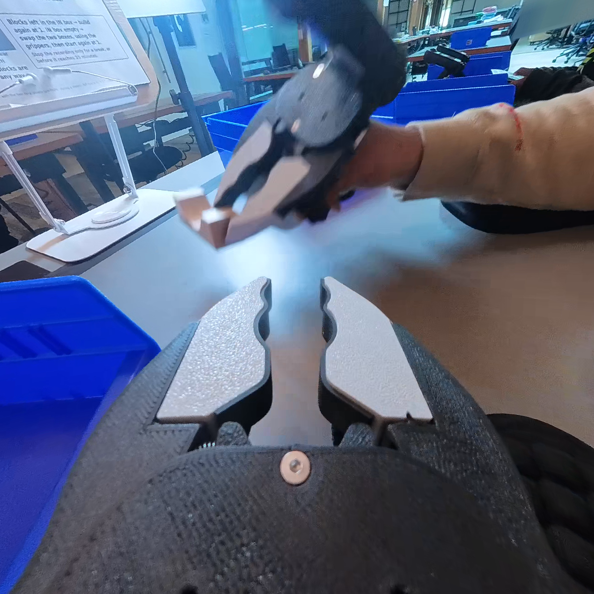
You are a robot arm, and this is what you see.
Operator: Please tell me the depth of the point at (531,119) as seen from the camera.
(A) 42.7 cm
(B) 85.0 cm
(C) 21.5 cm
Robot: C
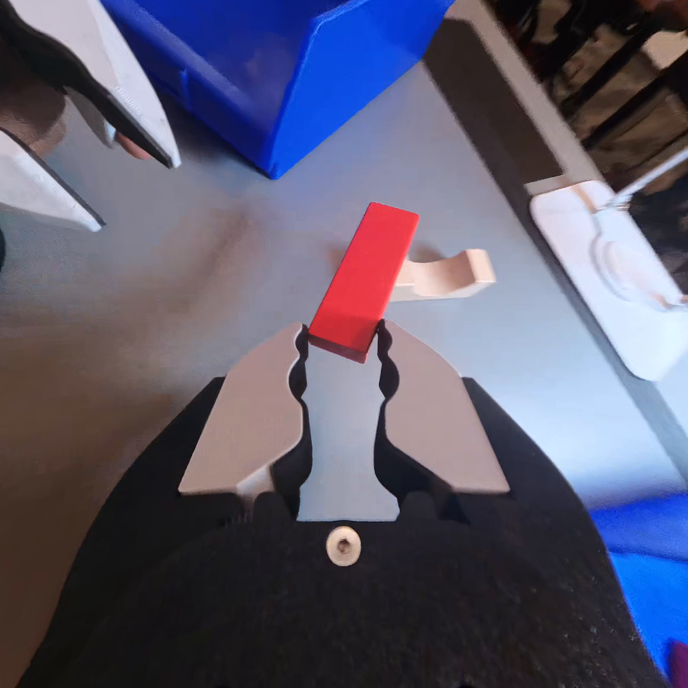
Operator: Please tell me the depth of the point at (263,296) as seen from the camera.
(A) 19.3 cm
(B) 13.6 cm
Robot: A
